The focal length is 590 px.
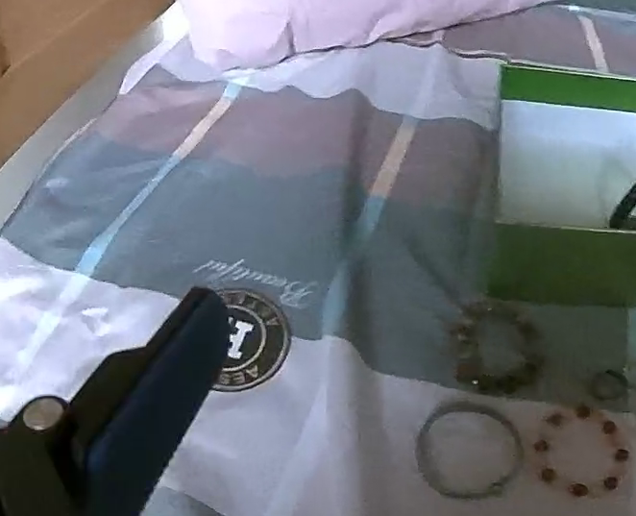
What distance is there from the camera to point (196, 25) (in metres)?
0.603

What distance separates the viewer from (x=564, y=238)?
0.336 meters

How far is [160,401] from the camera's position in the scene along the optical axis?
0.095 m

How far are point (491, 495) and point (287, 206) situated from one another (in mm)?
269

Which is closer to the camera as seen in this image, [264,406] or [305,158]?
[264,406]

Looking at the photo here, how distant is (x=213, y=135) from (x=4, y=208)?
0.212m

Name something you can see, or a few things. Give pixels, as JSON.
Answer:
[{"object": "grey bangle", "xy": [470, 450]}]

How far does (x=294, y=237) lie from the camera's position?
446 millimetres

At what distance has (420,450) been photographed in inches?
12.64

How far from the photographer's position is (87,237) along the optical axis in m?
0.455

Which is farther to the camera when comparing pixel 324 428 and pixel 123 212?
pixel 123 212

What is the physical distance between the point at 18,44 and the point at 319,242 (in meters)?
0.326

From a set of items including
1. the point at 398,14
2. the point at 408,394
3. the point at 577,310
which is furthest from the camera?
the point at 398,14

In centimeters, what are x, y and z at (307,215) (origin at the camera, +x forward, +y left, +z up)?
(45.9, 0.8, 3.2)

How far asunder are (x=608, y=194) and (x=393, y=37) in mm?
330

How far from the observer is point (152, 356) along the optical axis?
96 millimetres

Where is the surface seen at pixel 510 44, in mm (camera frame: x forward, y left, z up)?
(646, -227, 254)

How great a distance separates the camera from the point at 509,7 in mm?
685
